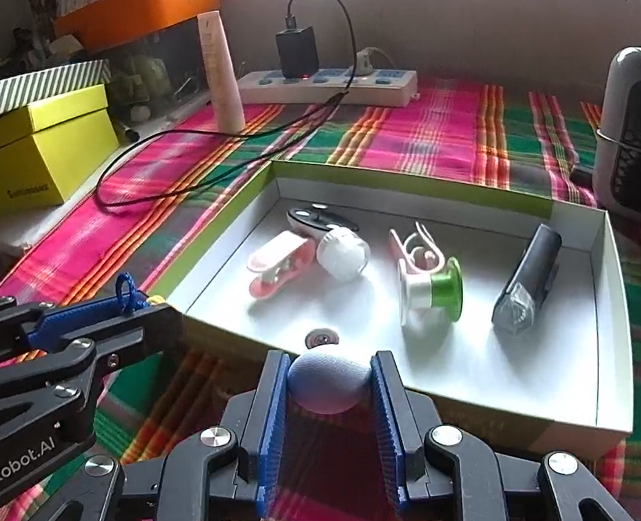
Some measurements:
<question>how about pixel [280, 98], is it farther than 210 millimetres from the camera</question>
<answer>yes</answer>
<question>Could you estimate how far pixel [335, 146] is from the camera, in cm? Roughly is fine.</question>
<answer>The camera is 36 centimetres from pixel [335, 146].</answer>
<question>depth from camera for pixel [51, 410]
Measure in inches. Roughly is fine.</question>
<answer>3 inches.</answer>
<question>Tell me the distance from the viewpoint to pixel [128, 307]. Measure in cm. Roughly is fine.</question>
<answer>I'd estimate 14 centimetres.</answer>
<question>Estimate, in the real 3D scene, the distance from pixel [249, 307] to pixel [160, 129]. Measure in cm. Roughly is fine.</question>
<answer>Around 39 centimetres, point to point.</answer>
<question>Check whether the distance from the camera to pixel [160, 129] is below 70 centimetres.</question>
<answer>yes</answer>
